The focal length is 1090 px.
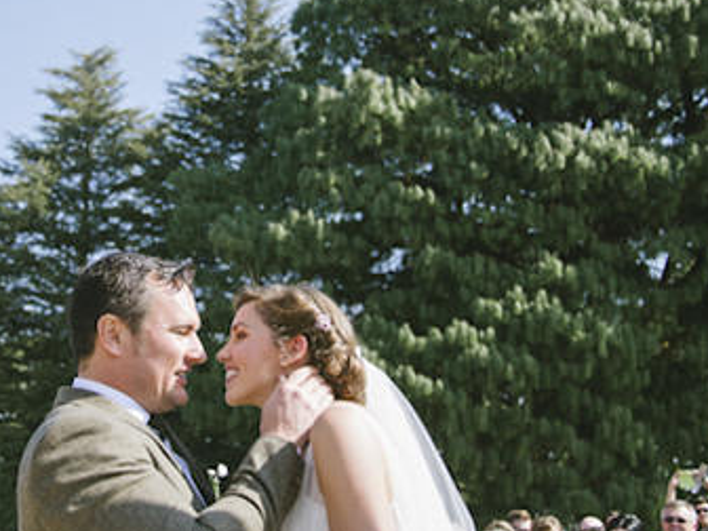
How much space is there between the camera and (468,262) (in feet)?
57.8

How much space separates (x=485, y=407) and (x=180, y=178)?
8.76 meters

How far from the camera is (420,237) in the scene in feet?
59.6

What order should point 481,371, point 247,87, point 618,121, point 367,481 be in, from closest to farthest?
1. point 367,481
2. point 481,371
3. point 618,121
4. point 247,87

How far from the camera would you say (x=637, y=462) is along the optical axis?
57.1 feet

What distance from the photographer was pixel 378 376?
3.41 meters

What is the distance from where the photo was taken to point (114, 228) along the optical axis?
29873 mm

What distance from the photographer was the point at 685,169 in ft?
60.2

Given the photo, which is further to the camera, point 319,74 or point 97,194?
point 97,194

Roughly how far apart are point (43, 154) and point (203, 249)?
11354mm

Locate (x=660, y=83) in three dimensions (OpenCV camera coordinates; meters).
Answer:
(5.18, -3.12, 19.17)

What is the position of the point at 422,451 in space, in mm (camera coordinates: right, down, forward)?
(192, 534, 3206)

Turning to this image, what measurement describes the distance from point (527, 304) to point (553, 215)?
67.8 inches

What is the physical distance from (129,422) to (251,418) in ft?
54.7

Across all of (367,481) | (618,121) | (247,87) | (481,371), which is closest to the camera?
(367,481)

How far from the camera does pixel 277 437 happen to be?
2627 mm

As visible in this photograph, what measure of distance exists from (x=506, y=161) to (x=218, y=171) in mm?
6443

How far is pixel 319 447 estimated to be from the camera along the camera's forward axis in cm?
259

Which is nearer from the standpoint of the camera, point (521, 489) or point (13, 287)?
point (521, 489)

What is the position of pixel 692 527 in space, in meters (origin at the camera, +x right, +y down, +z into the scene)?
(2.41, 1.88, 8.32)

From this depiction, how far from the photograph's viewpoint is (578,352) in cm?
1702

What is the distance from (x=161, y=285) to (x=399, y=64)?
59.4ft
